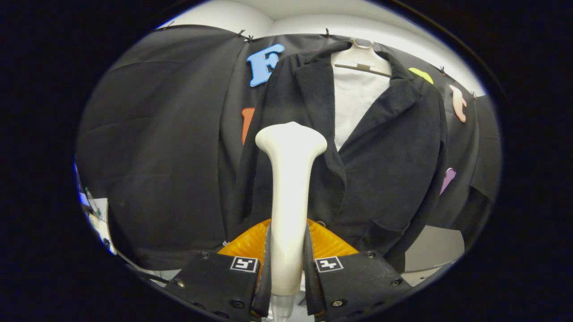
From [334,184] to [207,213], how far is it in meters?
0.95

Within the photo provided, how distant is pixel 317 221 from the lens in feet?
0.77

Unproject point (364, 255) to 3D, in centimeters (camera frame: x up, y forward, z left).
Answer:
(-6.6, 6.1, -4.5)

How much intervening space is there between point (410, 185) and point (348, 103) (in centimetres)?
20.1

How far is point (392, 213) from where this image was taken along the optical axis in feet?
0.64

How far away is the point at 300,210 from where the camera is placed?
0.12m

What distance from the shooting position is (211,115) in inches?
26.81

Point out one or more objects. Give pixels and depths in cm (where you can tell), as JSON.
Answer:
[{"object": "white garment steamer", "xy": [290, 178], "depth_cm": 13.2}, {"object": "black cloth wall", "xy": [160, 134]}, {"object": "black jacket", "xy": [384, 161], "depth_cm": 20.0}, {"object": "white hanger", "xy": [362, 58]}]

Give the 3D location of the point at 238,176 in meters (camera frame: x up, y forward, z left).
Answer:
(-0.039, 0.341, 0.130)

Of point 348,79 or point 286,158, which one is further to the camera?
point 348,79

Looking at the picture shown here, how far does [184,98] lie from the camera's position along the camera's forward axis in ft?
1.65

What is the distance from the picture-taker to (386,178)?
20.0 centimetres

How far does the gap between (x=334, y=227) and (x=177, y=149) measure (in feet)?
2.57

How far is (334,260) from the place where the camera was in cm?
6.2

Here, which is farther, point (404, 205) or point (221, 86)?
point (221, 86)

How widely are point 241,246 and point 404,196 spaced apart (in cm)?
25.7

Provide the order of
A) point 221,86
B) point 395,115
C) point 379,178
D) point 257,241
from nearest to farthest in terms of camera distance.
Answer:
point 257,241
point 395,115
point 379,178
point 221,86

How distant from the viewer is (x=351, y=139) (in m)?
0.22
